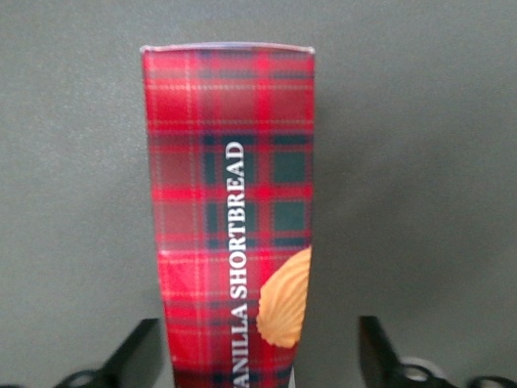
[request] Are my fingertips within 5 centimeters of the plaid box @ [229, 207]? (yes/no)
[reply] No.
